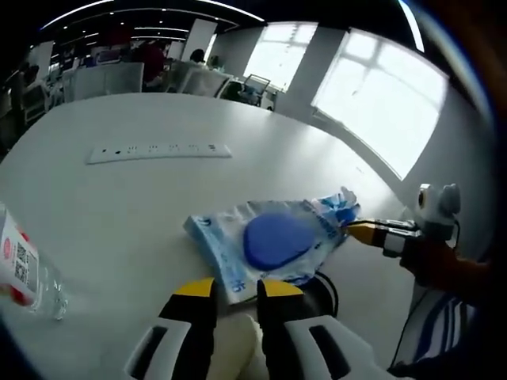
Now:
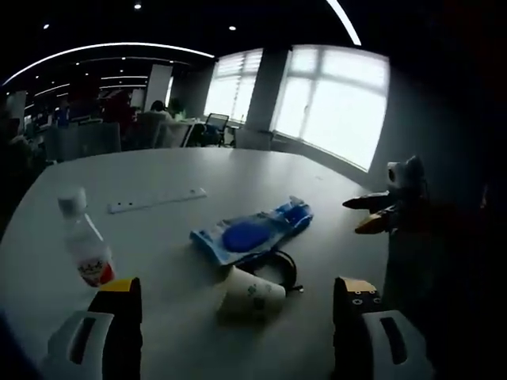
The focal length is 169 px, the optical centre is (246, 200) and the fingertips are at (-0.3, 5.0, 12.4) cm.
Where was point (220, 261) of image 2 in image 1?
[228, 292]
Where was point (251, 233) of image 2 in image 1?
[289, 236]
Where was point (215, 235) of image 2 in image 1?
[230, 228]
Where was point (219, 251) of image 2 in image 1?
[229, 265]
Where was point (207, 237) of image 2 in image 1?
[214, 230]
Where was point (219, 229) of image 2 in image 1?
[239, 217]
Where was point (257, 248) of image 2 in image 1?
[293, 266]
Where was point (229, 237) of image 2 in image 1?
[252, 238]
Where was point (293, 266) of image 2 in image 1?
[335, 308]
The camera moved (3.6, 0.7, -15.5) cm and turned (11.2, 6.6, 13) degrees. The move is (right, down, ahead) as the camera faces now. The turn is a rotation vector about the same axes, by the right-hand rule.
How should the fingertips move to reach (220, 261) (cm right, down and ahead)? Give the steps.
Same point in image 1: (228, 292)
Lens distortion: noticeable, but triangulation still works here
Without the rotation = (228, 292) rotated by (-11.2, -6.6, -13) degrees = (233, 347)
Parallax in y = 347 - 261 = 86 px
Pixels from centre = 347 - 200 = 147 px
Depth = (focal length * move down - pixels from centre * move ahead) / parallax = (169 * 0.7 - 147 * (-15.5)) / 86 = (118.3 - (-2278.5)) / 86 = 2396.8 / 86 = 27.9 cm
Right of the camera: about -4.5 cm
Down from the camera: about 10.7 cm
Offset = (right, down, depth) - fingertips = (-4.5, 10.7, 27.9) - (-0.3, 5.0, 12.4) = (-4.2, 5.7, 15.5) cm
Between the fingers? no
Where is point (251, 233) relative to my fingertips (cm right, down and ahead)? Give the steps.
Same point in image 1: (289, 236)
Lens distortion: small
Without the rotation = (289, 236) rotated by (-11.2, -6.6, -13) degrees = (282, 262)
Parallax in x = 282 - 251 = 31 px
Pixels from centre = 282 - 246 = 36 px
Depth = (focal length * move right - pixels from centre * move ahead) / parallax = (169 * 3.6 - 36 * (-15.5)) / 31 = (608.4 - (-558)) / 31 = 1166.4 / 31 = 37.6 cm
Right of the camera: about 1.1 cm
Down from the camera: about 7.6 cm
Offset = (right, down, depth) - fingertips = (1.1, 7.6, 37.6) - (-0.3, 5.0, 12.4) = (1.4, 2.6, 25.2) cm
Between the fingers? no
